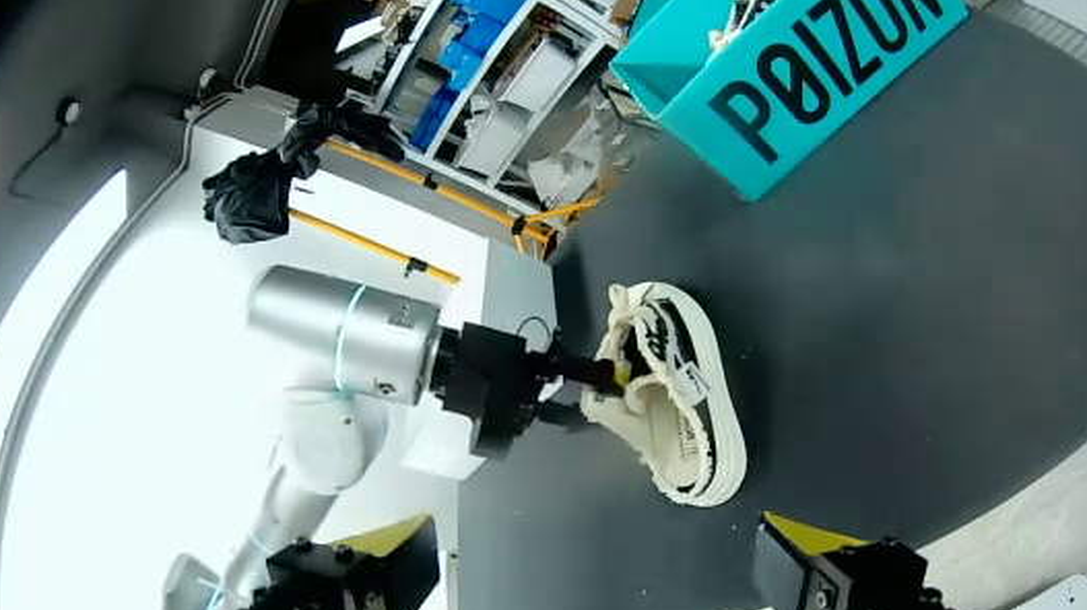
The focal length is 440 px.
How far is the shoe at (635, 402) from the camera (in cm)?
39.9
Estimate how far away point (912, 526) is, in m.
0.23
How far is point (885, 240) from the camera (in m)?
0.30
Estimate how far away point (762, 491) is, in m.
0.34
